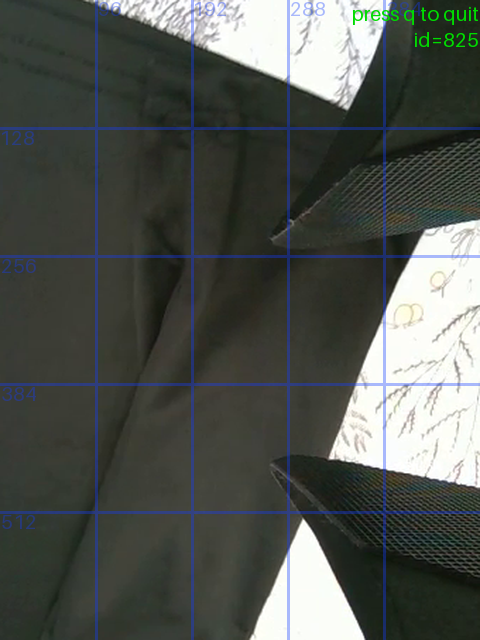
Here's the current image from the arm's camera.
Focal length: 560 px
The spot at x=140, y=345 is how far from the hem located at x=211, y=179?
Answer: 6.8 centimetres
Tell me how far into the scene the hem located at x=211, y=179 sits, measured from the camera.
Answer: 20.2 centimetres
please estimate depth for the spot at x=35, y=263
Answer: 19.6 centimetres
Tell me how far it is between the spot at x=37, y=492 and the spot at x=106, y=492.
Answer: 2.8 centimetres
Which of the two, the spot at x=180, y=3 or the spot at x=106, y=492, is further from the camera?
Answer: the spot at x=106, y=492
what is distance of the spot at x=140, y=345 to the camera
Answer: 21.4 centimetres
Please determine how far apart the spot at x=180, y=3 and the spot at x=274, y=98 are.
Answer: 4.3 centimetres
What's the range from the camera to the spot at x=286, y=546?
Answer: 25.9 centimetres
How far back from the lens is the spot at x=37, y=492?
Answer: 22.2 centimetres
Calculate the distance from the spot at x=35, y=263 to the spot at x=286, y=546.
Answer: 17.1 centimetres
